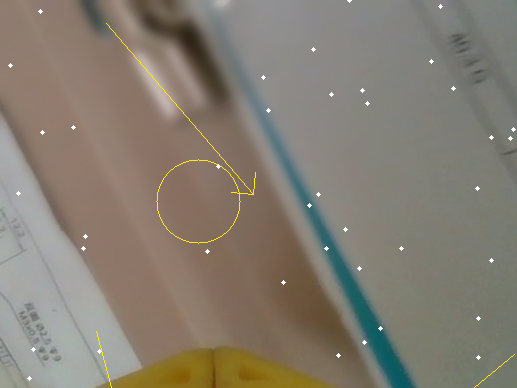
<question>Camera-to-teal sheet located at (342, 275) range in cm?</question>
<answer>Roughly 10 cm.</answer>
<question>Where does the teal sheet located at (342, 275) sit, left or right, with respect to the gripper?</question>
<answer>Going by the photo, right.</answer>
